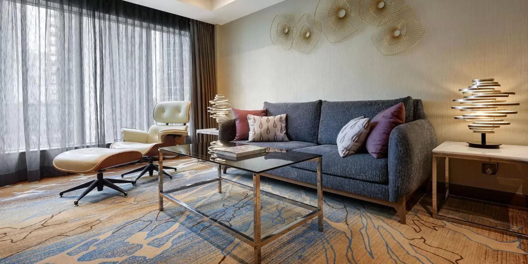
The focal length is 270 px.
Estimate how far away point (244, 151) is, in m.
1.863
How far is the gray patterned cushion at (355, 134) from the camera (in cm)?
217.8
